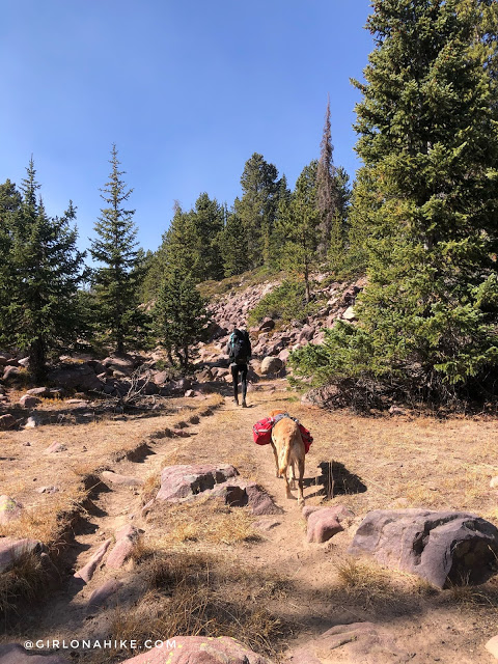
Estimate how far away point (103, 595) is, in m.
3.301
